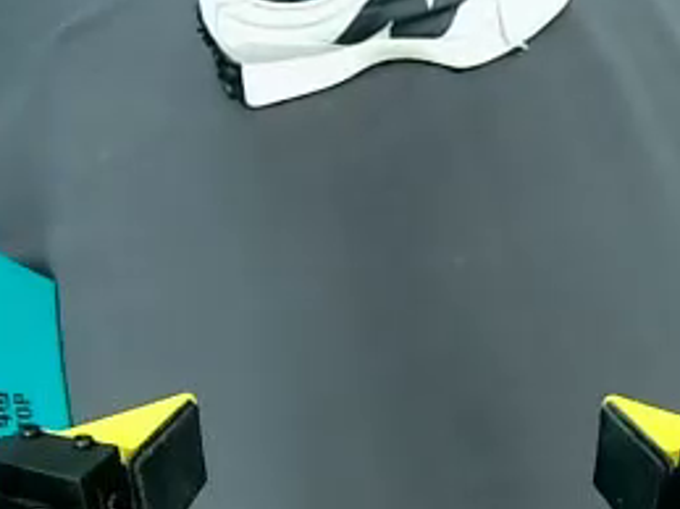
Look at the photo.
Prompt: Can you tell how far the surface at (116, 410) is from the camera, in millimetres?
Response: 329 millimetres

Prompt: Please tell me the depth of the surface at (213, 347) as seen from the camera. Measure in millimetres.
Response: 337 millimetres

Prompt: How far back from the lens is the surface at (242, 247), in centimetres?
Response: 35 centimetres

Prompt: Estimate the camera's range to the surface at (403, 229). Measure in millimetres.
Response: 351 millimetres

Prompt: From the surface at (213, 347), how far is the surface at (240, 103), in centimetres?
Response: 17 centimetres

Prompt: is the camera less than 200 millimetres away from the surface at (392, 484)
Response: no

